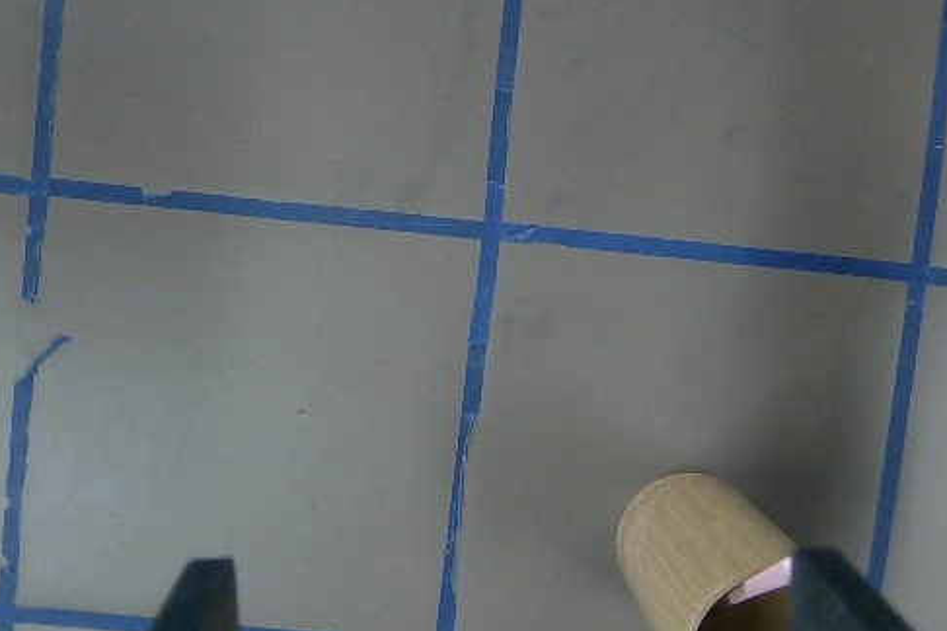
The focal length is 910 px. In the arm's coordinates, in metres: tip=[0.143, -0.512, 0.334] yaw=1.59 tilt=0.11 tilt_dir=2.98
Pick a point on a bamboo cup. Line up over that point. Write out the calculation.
Bamboo cup: at (694, 538)
Spot straight below the gripper: (453, 350)
Error right in the picture ≈ 0.109 m
Error up in the picture ≈ -0.083 m
Picture right, in the arm's axes = (cos(yaw), sin(yaw)) = (cos(1.59), sin(1.59)) = (-0.019, 1.000)
Picture up, in the arm's axes = (-sin(yaw), cos(yaw)) = (-1.000, -0.019)
Move = error right × picture right + error up × picture up = 0.109 × (-0.019, 1.000) + (-0.083) × (-1.000, -0.019) = (0.081, 0.111) m
Target = tip + move = (0.143, -0.512) + (0.081, 0.111) = (0.224, -0.401) m
Length of the move = √(0.081² + 0.111²) = 0.137 m
Already lined up (within 0.02 m)? 0.137 ≥ 0.02, so no
